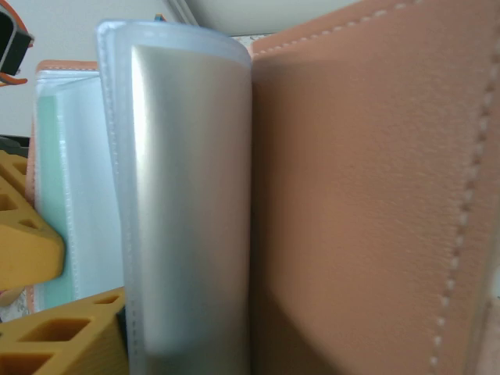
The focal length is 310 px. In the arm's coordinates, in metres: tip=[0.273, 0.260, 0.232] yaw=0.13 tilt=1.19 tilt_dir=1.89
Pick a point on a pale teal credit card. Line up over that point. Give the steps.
Pale teal credit card: at (55, 195)
Spot straight below the gripper: (252, 299)
Error right in the picture ≈ -0.063 m
Error up in the picture ≈ 0.034 m
Picture right, in the arm's axes = (cos(yaw), sin(yaw)) = (cos(0.13), sin(0.13)) = (0.992, 0.130)
Picture up, in the arm's axes = (-sin(yaw), cos(yaw)) = (-0.130, 0.992)
Move = error right × picture right + error up × picture up = -0.063 × (0.992, 0.130) + 0.034 × (-0.130, 0.992) = (-0.067, 0.026) m
Target = tip + move = (0.273, 0.260) + (-0.067, 0.026) = (0.206, 0.286) m
Length of the move = √((-0.067)² + 0.026²) = 0.072 m
Lined up before the move (within 0.02 m)? 0.072 ≥ 0.02, so no
